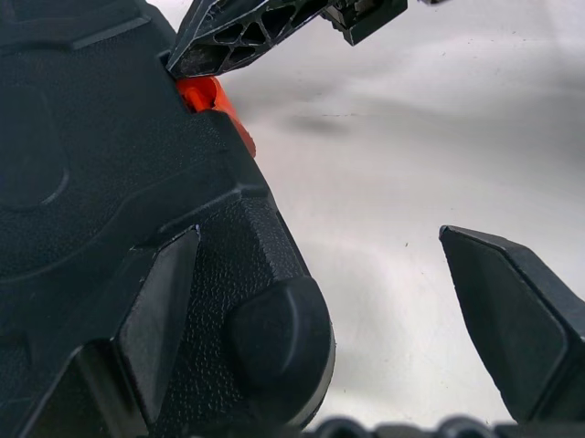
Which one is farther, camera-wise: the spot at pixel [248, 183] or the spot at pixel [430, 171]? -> the spot at pixel [430, 171]
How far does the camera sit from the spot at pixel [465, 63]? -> 20.3 cm
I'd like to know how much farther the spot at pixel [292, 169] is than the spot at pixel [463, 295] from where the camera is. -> 8.5 cm
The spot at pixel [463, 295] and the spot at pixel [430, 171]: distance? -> 9.4 cm
